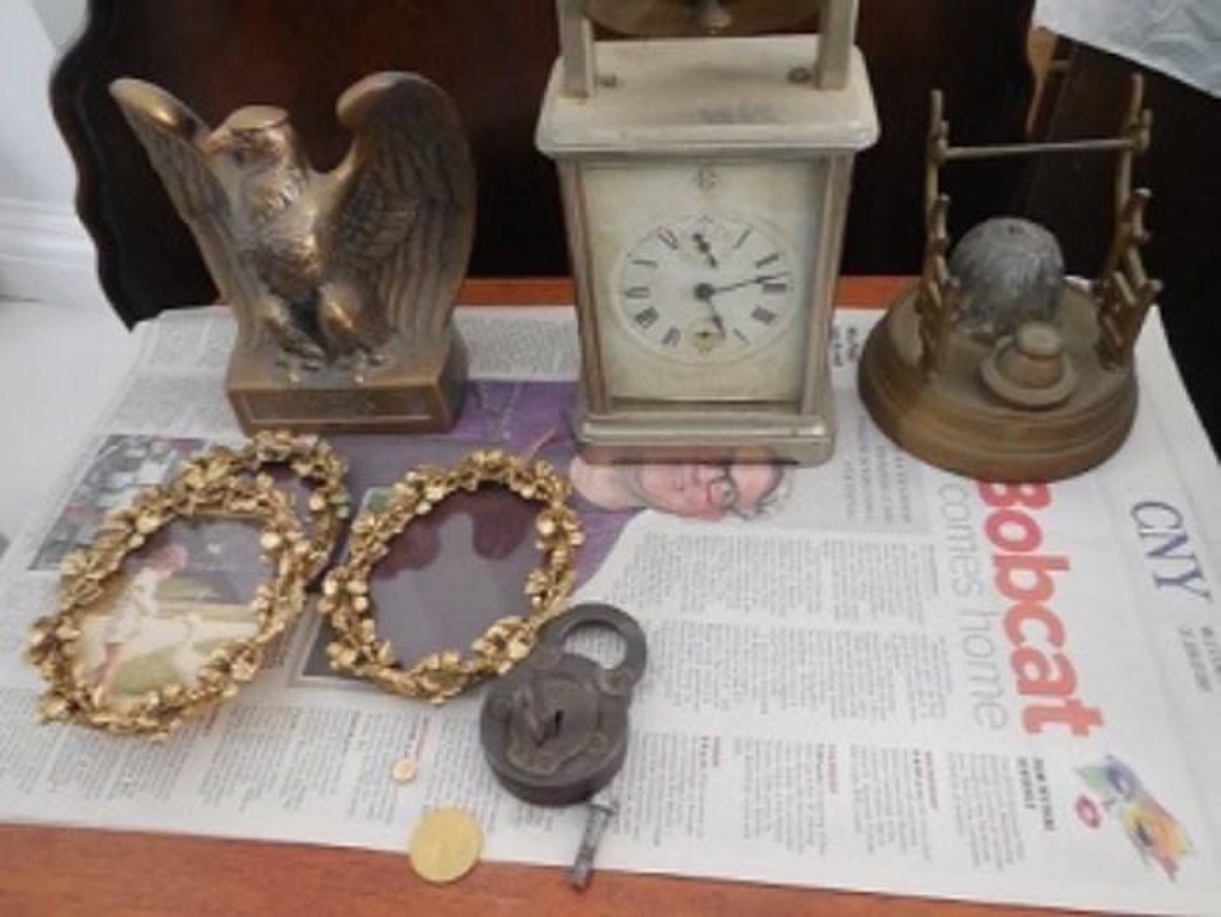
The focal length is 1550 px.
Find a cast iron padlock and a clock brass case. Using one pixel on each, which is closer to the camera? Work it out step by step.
Cast iron padlock: at (564, 712), depth: about 53.3 cm
Clock brass case: at (1010, 335), depth: about 60.1 cm
Depths: 53.3 < 60.1
Closer to the camera: cast iron padlock
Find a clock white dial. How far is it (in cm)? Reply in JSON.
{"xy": [707, 288], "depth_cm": 57.3}
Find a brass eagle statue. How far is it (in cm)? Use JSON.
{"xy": [327, 244], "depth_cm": 58.6}
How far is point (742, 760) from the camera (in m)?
0.538
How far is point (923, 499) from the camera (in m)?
0.609
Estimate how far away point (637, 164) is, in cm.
53.2
